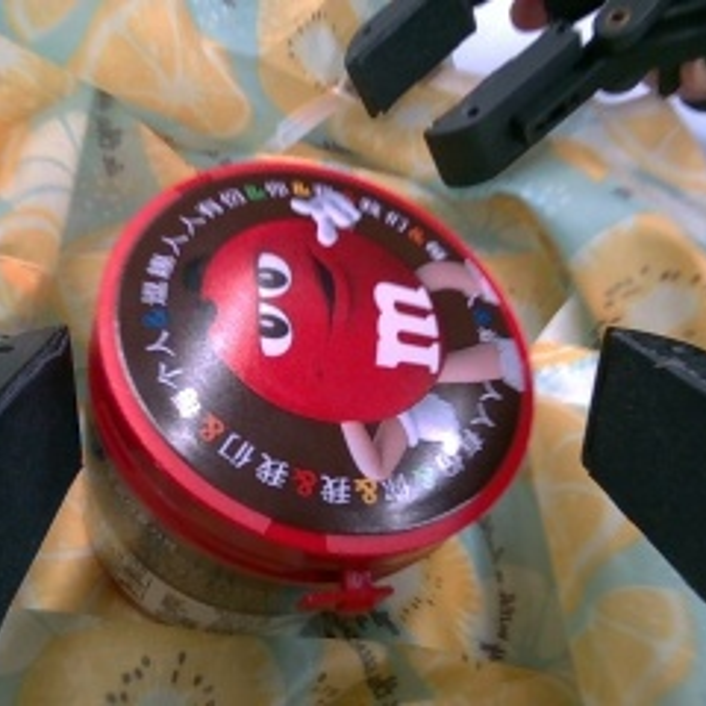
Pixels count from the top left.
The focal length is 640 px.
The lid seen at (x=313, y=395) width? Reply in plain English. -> In reality, the lid seen at (x=313, y=395) is 6.3 cm wide.
